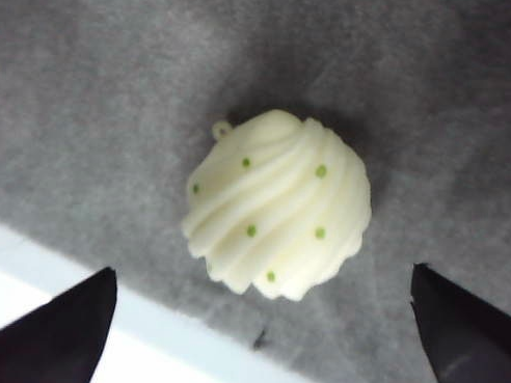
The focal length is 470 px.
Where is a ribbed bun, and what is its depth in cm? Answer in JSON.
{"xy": [278, 203], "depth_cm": 12.9}
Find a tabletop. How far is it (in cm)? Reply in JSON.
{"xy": [80, 47], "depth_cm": 14.9}
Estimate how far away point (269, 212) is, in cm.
12.9
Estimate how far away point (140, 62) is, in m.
0.149
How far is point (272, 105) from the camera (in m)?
0.149
